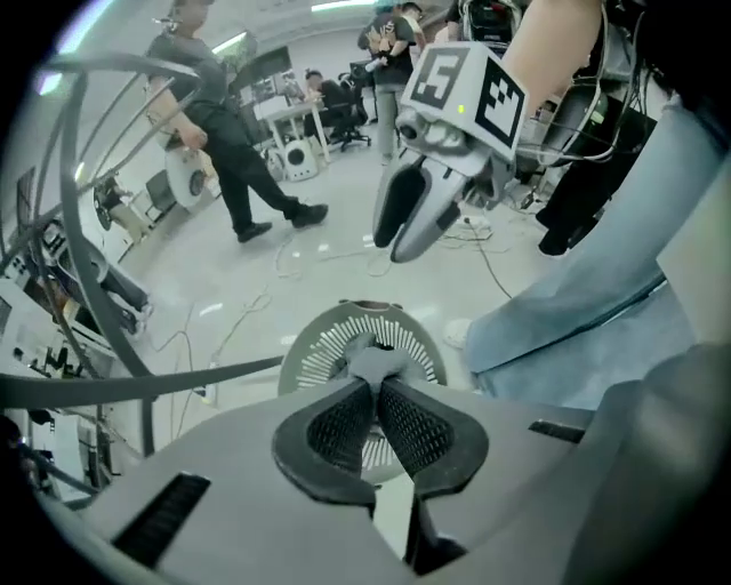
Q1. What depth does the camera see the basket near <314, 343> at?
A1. Estimated at 39.7 cm.

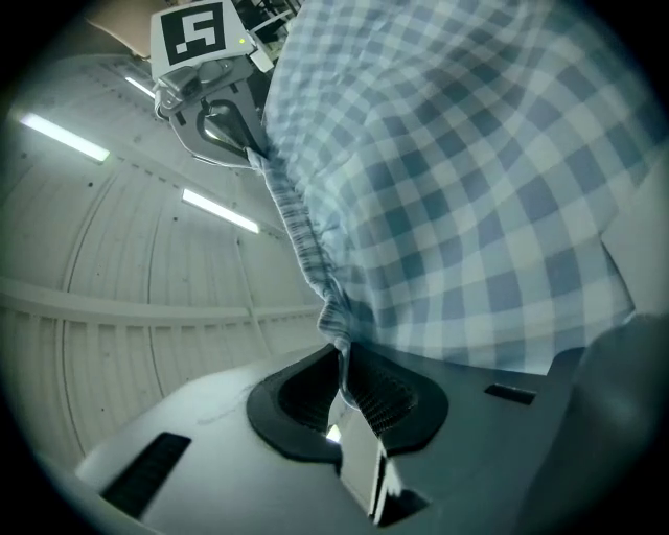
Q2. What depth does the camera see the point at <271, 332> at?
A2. Estimated at 196.9 cm.

